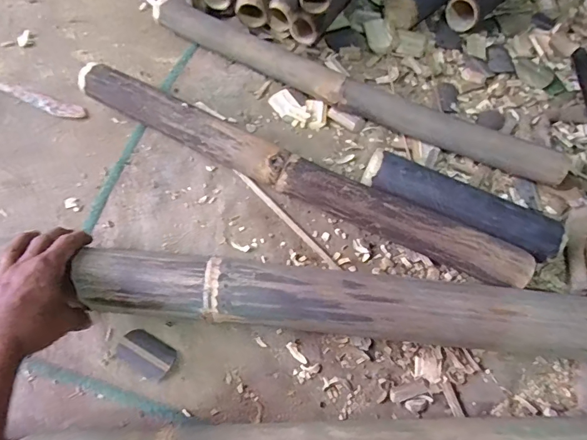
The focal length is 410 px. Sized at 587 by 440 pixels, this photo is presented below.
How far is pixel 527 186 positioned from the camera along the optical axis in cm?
60.0

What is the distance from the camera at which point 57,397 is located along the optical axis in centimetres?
47.2

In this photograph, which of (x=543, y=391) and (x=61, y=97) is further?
(x=61, y=97)

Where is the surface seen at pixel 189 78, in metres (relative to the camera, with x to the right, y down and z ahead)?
(-0.168, -0.229, 0.663)

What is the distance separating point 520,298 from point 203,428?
14.62 inches

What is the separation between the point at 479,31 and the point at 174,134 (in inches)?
21.29

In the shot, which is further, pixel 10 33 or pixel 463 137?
pixel 10 33

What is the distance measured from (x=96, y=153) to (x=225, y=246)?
0.243m

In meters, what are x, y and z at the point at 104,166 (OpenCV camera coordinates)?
(-0.273, -0.077, 0.592)

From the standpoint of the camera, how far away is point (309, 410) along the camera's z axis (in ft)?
1.566

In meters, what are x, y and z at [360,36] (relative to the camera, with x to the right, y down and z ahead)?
(0.114, -0.312, 0.705)

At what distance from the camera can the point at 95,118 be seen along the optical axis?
626mm

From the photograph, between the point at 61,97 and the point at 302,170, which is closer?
the point at 302,170

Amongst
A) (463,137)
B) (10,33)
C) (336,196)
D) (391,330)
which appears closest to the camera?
(391,330)

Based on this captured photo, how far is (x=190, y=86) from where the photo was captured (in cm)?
65.6

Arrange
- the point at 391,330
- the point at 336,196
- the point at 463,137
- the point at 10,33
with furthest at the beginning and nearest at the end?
the point at 10,33, the point at 463,137, the point at 336,196, the point at 391,330

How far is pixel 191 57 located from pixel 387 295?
19.58 inches

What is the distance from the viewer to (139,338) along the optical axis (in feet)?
1.631

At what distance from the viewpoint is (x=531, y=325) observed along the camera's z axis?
1.465 feet

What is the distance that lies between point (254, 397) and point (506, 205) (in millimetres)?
394

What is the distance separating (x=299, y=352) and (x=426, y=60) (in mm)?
515

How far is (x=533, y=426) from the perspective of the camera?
16.63 inches

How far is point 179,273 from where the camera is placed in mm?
462
